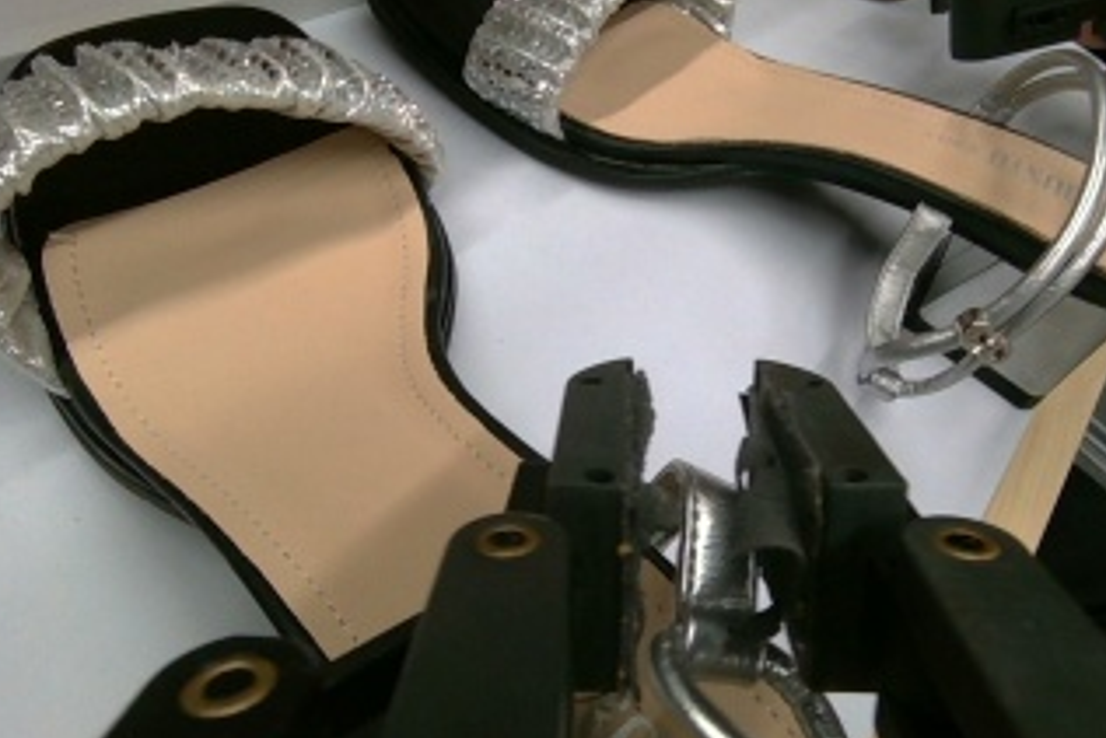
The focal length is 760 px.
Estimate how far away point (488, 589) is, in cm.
6.6
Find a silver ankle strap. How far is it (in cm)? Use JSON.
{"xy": [978, 341], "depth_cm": 17.9}
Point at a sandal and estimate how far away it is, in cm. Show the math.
Pixel: (218, 320)
Opposite edges: (97, 457), (426, 128)
Size in the image = √((426 − 97)² + (457 − 128)²) = 465 px
True size ≈ 9.7 cm
Depth = focal length × true size ÷ size in the image = 760 × 9.7 ÷ 465 = 15.9 cm
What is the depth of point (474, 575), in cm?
6.8
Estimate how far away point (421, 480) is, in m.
0.127
